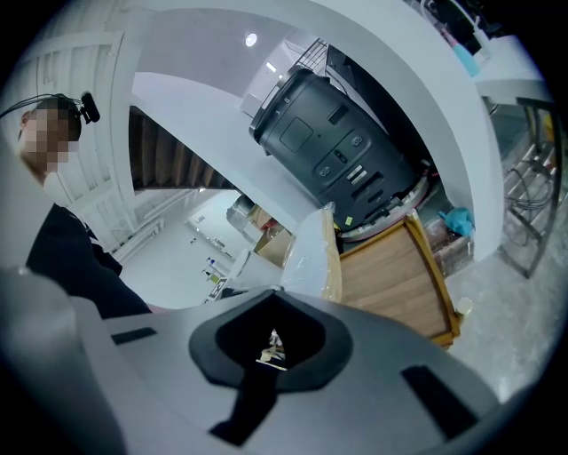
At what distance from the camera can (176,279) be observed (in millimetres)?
2021

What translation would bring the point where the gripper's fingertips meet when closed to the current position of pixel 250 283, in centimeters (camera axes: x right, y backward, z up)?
(-9.0, -29.5, -12.4)

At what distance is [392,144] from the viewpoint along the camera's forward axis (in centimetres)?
50.6

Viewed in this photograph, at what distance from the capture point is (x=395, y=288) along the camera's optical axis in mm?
217

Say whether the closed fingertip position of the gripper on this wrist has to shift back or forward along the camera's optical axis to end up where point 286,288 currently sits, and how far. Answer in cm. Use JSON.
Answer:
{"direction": "forward", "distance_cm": 10.7}

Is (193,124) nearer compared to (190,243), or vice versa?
(193,124)

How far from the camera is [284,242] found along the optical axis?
0.900 m

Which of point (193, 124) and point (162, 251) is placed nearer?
point (193, 124)

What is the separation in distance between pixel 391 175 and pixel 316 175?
415 mm

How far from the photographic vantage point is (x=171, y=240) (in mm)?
2277

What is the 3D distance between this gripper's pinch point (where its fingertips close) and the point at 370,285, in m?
0.293

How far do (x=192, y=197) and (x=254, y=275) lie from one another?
3270mm

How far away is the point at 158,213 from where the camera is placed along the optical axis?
1.967 metres

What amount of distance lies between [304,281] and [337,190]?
2.150 ft

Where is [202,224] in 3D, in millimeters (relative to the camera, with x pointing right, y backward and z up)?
(-1723, -2704, 59)

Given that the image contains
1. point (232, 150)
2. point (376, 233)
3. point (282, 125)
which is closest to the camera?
point (282, 125)

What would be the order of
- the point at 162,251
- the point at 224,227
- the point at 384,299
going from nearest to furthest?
the point at 384,299 < the point at 162,251 < the point at 224,227

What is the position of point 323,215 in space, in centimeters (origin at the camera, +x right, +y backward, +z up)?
(9.4, -29.2, 2.6)

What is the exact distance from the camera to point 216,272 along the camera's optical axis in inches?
35.65

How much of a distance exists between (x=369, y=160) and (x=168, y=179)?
103.64 inches

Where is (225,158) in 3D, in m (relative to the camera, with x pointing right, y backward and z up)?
(-0.337, -0.731, 0.416)

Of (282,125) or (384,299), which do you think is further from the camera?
(282,125)

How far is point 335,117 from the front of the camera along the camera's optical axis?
51.7cm

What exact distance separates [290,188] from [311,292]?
2.977 feet

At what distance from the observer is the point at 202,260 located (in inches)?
95.83

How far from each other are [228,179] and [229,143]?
0.340 metres

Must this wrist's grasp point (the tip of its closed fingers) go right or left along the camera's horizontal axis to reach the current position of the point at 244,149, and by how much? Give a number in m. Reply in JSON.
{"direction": "left", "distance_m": 0.274}
